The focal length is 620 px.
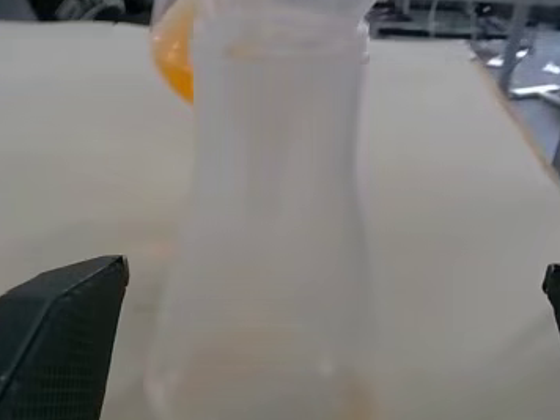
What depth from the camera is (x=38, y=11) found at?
0.925 metres

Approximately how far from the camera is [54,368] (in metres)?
0.070

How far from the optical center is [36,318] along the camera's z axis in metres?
0.070

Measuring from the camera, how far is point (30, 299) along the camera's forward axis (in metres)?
0.075
